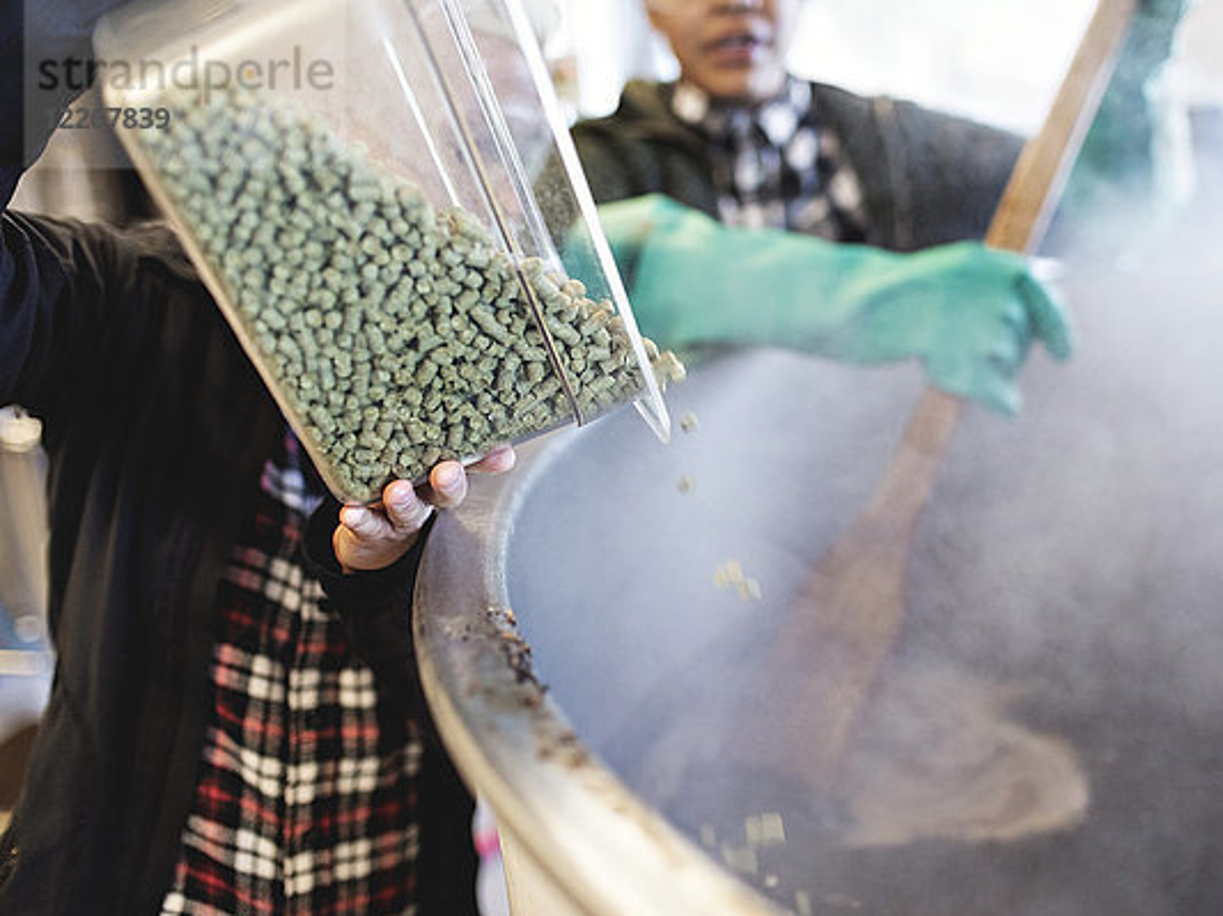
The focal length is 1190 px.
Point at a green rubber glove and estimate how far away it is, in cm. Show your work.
Location: (834, 297)
Edge pixels: (613, 255), (1068, 338)
Apparent span = √((1068 - 613)² + (338 - 255)²) = 463 px
Real span ≈ 34.0 cm
Distance from the camera = focal length × real span / apparent span = 1190 × 34.0 / 463 = 87.4 cm
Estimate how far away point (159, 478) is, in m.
0.704
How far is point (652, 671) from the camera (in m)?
0.746
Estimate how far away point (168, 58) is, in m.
0.426
